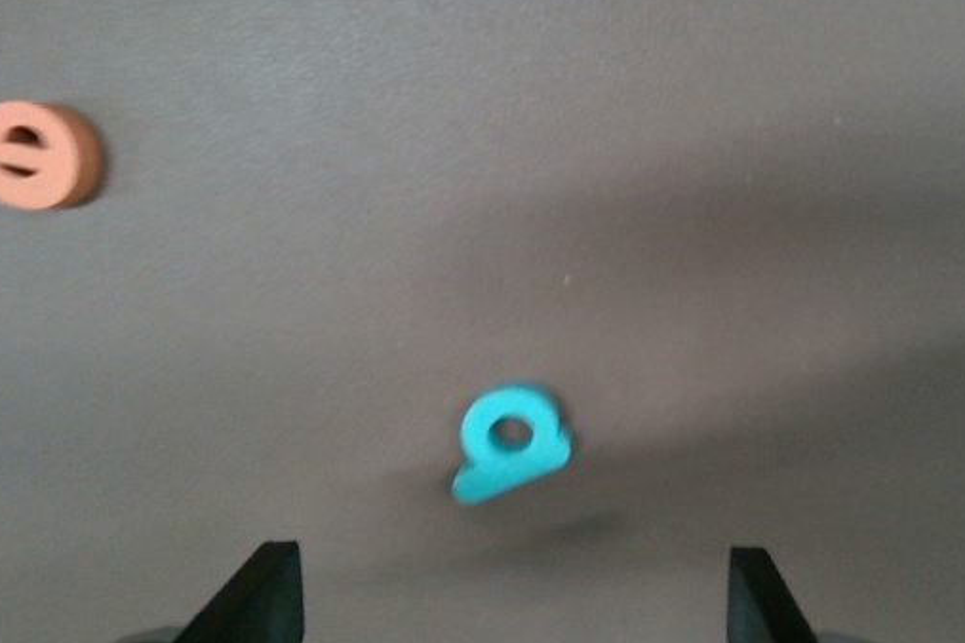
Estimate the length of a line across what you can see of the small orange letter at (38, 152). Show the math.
Actual size ≈ 2.6 cm
Endpoints: (38, 103), (38, 210)
Size in pixels = 210 − 103 = 107 px
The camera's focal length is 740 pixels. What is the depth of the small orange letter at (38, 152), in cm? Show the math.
Distance from the camera = focal length × actual size / size in pixels = 740 × 2.6 / 107 = 18.0 cm
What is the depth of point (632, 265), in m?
0.181
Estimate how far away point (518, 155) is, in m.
0.177
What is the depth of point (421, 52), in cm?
17.3
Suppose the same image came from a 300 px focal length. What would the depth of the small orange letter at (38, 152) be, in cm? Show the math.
Distance from the camera = focal length × actual size / size in pixels = 300 × 2.6 / 107 = 7.3 cm
